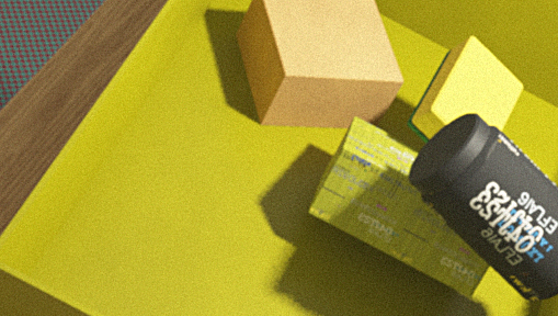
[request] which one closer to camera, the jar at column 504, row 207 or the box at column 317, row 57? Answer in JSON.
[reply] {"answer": "jar"}
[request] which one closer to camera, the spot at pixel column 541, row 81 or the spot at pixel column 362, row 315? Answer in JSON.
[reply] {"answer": "spot at pixel column 362, row 315"}
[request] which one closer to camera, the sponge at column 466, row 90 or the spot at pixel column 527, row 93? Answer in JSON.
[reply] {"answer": "sponge at column 466, row 90"}
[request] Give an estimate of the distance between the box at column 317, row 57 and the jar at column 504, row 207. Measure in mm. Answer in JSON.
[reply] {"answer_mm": 262}
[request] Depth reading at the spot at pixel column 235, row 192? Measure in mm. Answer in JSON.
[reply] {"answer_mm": 1127}
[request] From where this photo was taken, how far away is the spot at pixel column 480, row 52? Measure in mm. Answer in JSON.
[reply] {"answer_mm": 1161}
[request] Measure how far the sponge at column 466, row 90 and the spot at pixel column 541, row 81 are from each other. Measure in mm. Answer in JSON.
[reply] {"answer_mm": 220}
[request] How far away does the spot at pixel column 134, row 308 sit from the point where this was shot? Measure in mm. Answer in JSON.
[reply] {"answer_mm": 1021}
